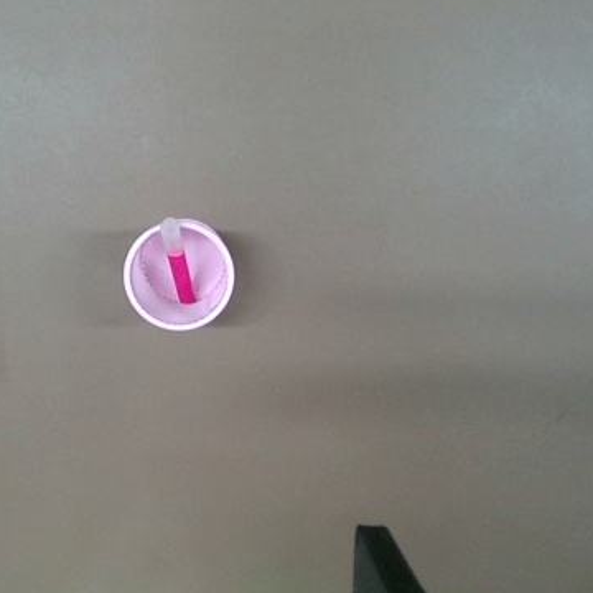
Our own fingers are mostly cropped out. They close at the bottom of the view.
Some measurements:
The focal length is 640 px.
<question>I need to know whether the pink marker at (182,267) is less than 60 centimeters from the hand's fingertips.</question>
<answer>yes</answer>
